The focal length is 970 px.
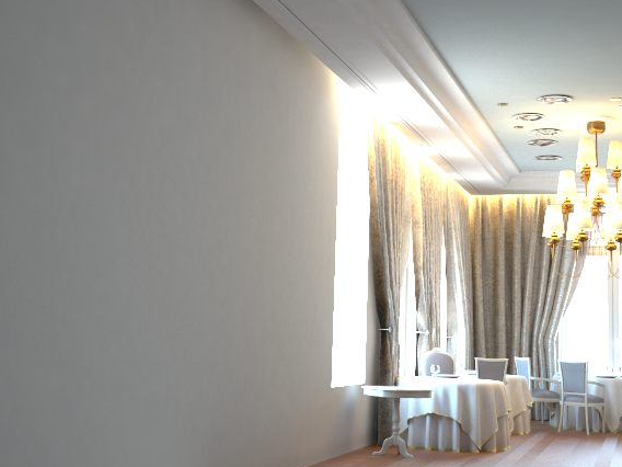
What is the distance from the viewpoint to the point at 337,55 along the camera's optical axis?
9.52 metres

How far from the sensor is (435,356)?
45.5 feet

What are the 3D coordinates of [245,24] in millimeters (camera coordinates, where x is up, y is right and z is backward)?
(1829, -571, -8433)

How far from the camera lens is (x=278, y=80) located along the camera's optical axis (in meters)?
9.21

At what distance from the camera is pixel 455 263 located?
1672cm

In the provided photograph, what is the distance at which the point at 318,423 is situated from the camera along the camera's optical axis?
33.9 feet

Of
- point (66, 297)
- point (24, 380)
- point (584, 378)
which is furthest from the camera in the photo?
point (584, 378)

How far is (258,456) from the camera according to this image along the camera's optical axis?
8.74 m

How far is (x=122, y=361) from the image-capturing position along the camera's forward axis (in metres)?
6.43

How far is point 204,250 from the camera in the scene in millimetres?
7637

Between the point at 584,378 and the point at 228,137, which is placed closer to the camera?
the point at 228,137

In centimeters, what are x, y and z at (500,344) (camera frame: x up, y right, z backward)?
(-201, 344, -1776)

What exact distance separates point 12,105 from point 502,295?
13.7m

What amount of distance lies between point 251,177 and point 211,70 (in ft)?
3.83

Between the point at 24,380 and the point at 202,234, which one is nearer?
the point at 24,380

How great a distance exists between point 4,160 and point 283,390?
4724 millimetres

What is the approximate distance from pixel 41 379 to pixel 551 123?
9.41 meters

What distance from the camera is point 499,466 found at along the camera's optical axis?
10.7 metres

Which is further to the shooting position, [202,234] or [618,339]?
[618,339]

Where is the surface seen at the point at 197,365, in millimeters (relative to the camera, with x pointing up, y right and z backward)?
(-1015, -875, -7530)

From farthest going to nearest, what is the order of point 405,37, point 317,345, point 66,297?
point 317,345 > point 405,37 > point 66,297

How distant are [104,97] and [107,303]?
52.1 inches

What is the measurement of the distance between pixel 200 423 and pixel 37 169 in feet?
9.40
